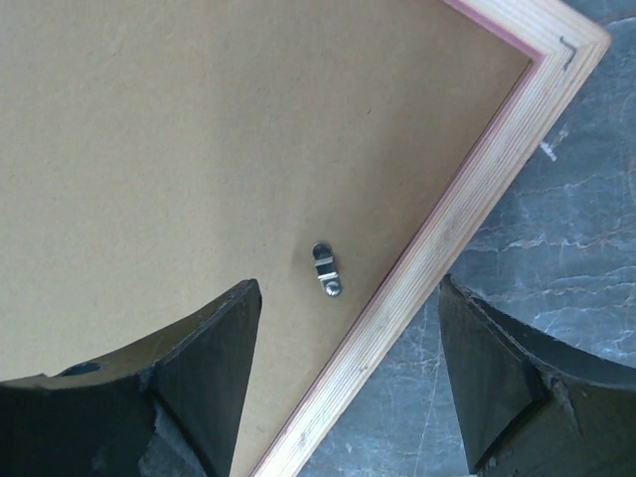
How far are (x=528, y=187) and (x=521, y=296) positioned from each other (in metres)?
0.045

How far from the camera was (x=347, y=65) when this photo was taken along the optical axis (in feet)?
0.518

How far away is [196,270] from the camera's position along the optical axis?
19.2 centimetres

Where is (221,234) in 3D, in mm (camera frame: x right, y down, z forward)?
(-40, -2, 186)

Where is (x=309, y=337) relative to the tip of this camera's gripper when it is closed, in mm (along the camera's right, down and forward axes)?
(-14, 26, 40)

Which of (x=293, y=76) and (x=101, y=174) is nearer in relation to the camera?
(x=293, y=76)

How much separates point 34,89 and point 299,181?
0.382 ft

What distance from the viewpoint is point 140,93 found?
17.7 cm

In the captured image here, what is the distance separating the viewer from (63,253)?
8.03 inches

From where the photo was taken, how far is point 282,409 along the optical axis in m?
0.200

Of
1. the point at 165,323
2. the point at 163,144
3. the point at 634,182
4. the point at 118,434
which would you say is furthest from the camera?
the point at 165,323

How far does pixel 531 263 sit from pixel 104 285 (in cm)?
18.7

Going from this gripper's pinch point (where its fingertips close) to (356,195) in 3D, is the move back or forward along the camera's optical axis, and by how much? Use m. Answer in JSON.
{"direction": "forward", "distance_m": 0.021}

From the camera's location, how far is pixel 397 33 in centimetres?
15.2

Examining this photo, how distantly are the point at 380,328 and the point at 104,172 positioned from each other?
0.440 ft

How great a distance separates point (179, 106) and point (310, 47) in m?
0.058

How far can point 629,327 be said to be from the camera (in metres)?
0.163

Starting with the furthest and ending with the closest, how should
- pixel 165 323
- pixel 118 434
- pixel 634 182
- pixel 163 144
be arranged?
pixel 165 323
pixel 163 144
pixel 634 182
pixel 118 434

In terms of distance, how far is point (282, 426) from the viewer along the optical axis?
203 millimetres

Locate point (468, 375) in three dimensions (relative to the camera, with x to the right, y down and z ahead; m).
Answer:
(0.039, 0.035, 0.108)

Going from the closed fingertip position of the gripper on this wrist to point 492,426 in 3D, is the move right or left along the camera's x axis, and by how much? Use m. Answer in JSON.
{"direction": "right", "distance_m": 0.027}

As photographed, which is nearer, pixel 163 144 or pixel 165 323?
pixel 163 144

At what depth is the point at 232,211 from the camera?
0.182 meters

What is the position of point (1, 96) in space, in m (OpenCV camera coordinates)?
(-0.131, -0.059, 0.189)

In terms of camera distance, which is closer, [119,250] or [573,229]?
[573,229]

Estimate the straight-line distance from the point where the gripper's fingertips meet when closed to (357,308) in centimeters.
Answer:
3.5

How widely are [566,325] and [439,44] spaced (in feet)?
0.399
